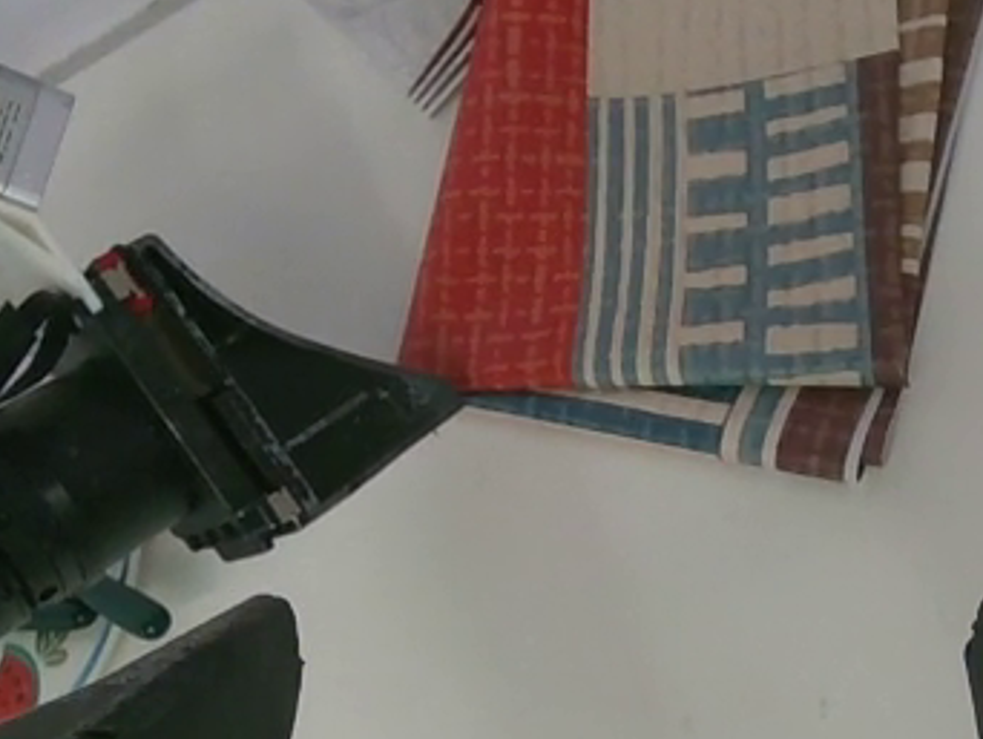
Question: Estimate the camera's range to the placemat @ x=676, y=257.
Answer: Around 42.3 centimetres.

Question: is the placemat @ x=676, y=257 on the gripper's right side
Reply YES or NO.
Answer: YES

